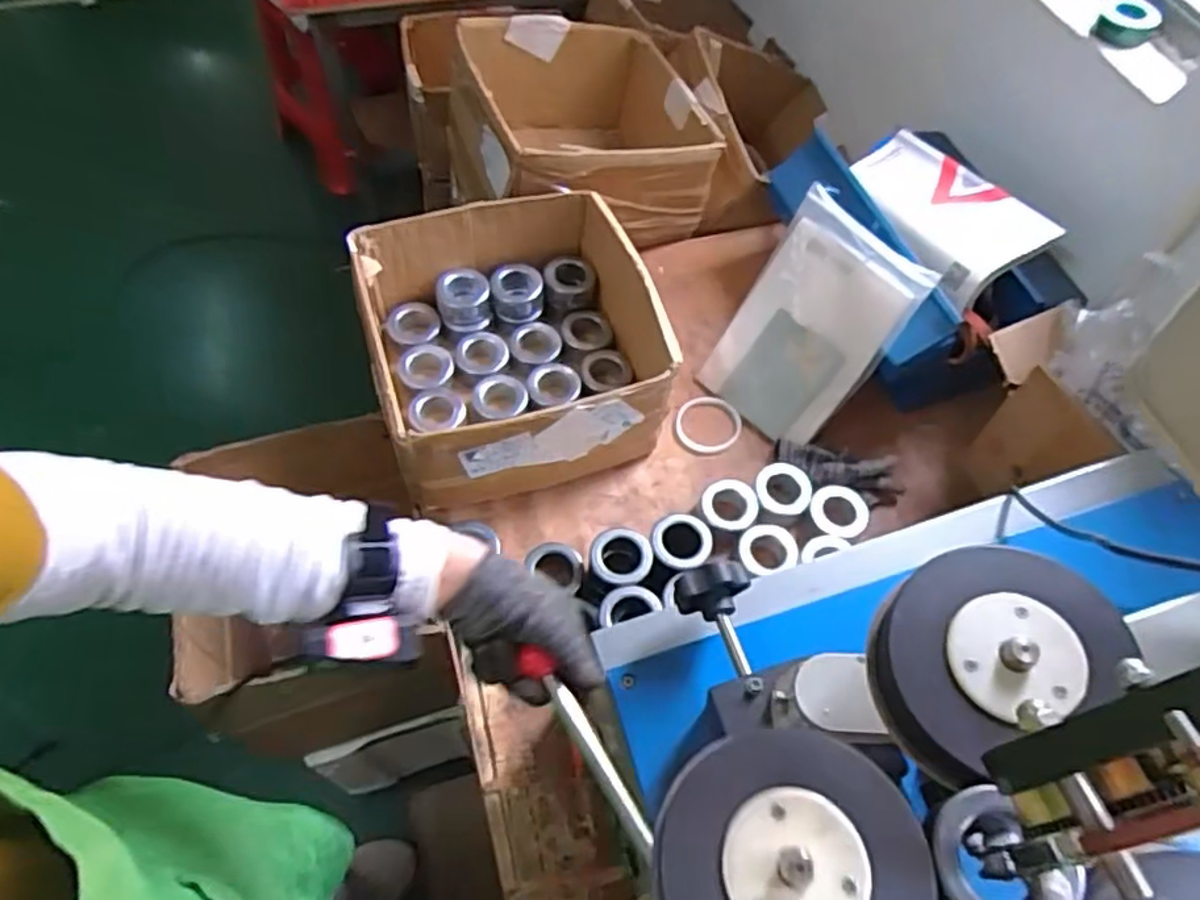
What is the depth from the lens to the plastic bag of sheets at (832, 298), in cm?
97.5
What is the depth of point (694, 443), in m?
1.022
